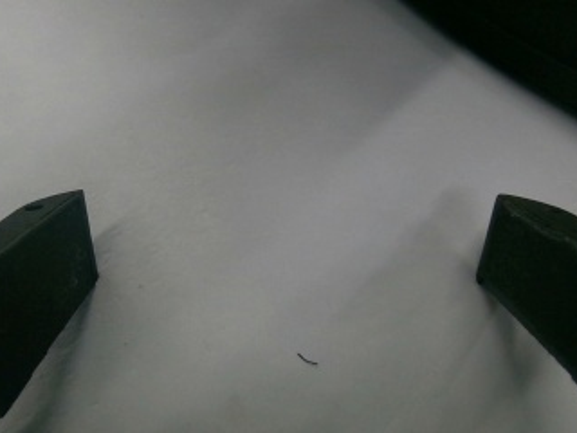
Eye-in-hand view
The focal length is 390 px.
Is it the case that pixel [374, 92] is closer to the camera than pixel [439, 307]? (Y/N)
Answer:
N
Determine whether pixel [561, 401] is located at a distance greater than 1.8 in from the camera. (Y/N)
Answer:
Y
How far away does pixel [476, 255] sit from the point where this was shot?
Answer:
The distance from the camera to pixel [476, 255] is 4.0 in.
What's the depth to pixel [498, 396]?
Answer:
In this image, the depth of pixel [498, 396] is roughly 3.5 in.
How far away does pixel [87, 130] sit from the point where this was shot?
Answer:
Pixel [87, 130] lies at roughly 4.2 in from the camera.
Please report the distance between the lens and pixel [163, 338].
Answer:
Pixel [163, 338] lies at roughly 3.4 in from the camera.
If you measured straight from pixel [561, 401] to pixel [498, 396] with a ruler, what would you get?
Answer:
Between pixel [561, 401] and pixel [498, 396], the distance is 0.5 in.
